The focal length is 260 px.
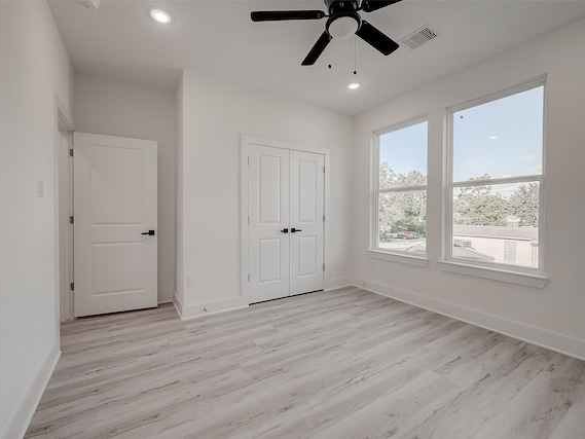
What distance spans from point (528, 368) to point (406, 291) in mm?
1540

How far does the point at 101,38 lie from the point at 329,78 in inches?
93.2

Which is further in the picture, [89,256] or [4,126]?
[89,256]

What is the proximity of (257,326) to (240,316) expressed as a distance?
0.36m

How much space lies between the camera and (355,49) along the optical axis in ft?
8.62

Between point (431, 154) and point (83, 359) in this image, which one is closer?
point (83, 359)

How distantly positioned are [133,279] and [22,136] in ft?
6.94

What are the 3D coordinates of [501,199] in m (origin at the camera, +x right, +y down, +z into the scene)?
(2.21, -0.21, 2.83)

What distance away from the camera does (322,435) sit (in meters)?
1.45

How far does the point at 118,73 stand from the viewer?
3.07 m

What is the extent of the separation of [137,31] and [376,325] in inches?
146

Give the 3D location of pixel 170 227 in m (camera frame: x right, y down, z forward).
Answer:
(-1.67, 0.11, 3.58)

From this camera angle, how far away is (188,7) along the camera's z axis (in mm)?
2113

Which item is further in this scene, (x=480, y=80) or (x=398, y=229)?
(x=398, y=229)

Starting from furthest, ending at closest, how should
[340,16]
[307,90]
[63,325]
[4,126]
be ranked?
1. [307,90]
2. [63,325]
3. [340,16]
4. [4,126]

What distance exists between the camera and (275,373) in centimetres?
201

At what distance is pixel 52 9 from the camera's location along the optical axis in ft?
6.89

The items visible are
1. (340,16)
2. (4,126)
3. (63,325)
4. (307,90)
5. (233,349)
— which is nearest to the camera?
(4,126)

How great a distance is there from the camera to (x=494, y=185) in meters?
2.89

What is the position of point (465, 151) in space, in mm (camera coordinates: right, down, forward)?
(2012, -792, 3112)

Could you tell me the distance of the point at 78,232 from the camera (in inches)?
117

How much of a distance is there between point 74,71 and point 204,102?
1.52 metres

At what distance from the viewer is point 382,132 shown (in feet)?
13.4
